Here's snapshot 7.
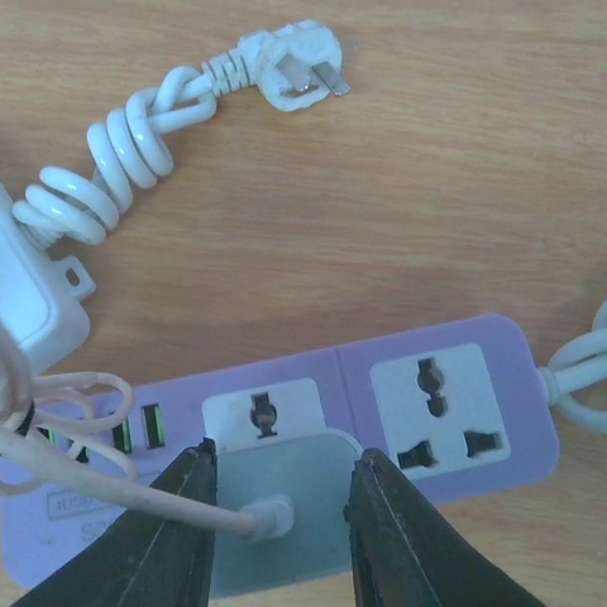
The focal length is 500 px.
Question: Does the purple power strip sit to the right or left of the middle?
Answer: Left.

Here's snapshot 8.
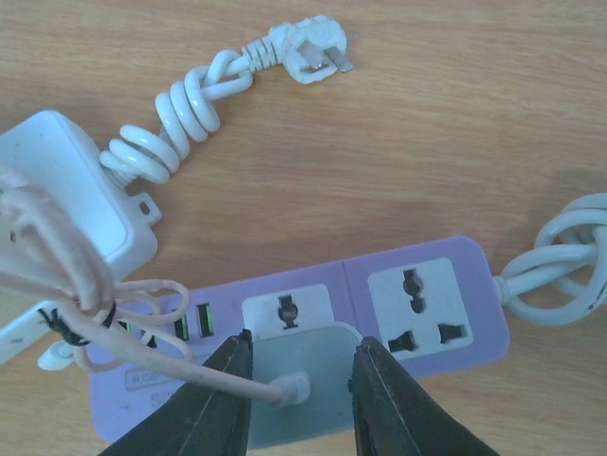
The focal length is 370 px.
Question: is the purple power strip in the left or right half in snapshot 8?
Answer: Left.

